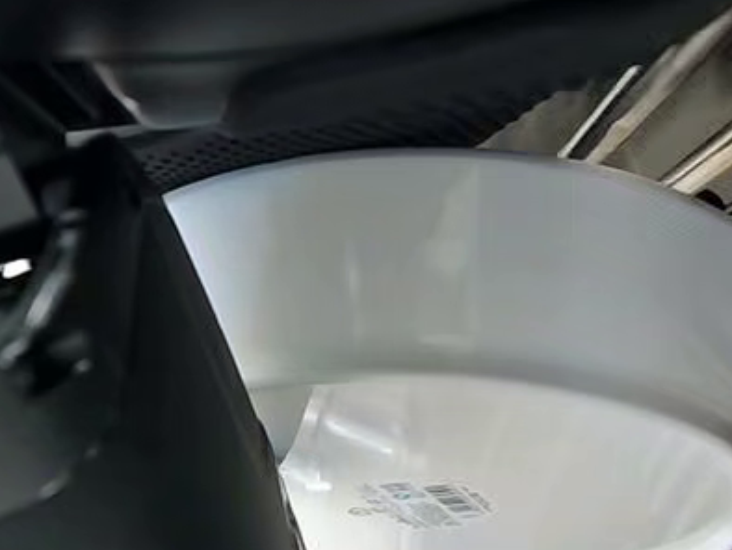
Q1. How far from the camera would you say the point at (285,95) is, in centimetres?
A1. Maybe 6.6 centimetres.

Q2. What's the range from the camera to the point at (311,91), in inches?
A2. Roughly 2.6 inches from the viewpoint.

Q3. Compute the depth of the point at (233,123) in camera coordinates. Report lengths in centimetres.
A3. Looks like 6.8 centimetres.

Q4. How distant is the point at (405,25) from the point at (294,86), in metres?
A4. About 0.015 metres apart.

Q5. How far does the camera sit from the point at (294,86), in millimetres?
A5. Depth: 66 millimetres.

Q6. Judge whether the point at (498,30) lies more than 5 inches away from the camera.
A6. no

